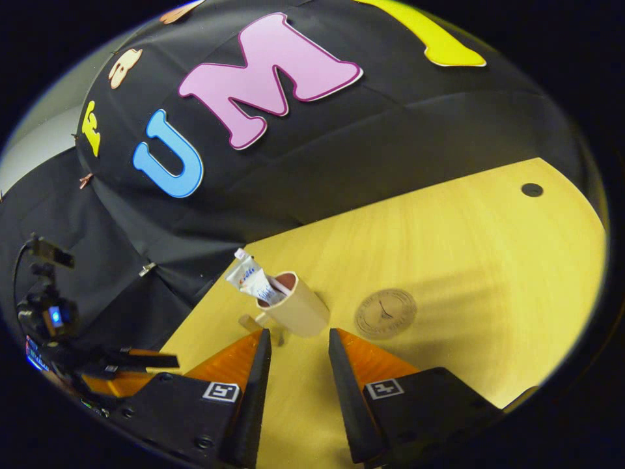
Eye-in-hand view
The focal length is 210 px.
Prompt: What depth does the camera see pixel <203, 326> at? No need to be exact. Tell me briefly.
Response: About 56 centimetres.

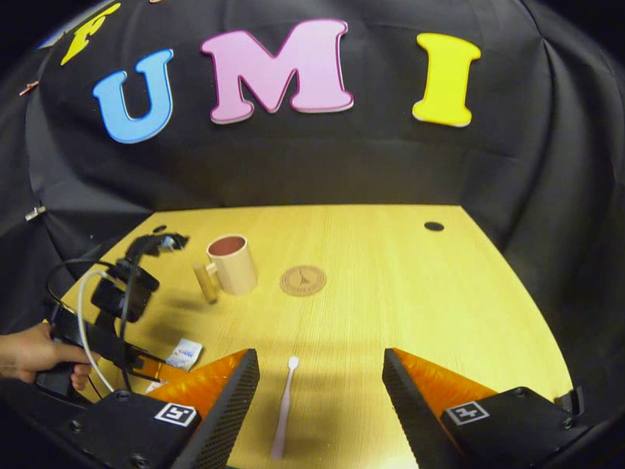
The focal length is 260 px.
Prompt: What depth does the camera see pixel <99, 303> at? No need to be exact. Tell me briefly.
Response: About 20 centimetres.

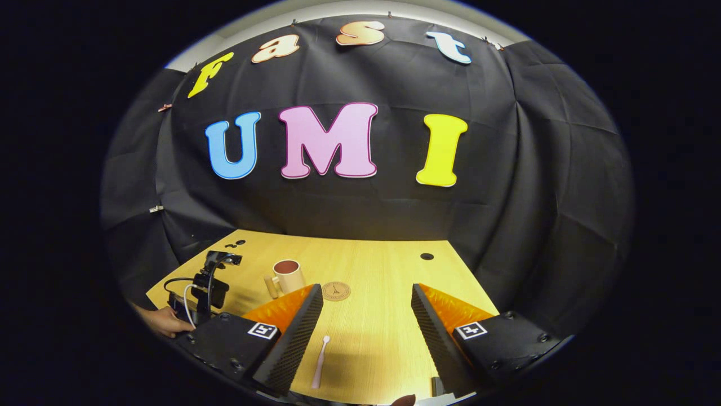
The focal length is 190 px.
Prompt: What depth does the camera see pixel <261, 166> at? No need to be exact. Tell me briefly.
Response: About 64 centimetres.

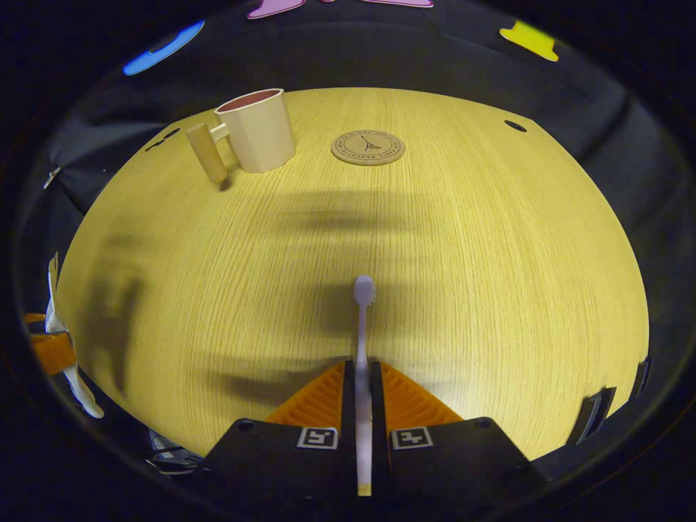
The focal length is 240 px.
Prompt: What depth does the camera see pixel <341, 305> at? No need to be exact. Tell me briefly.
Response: About 16 centimetres.

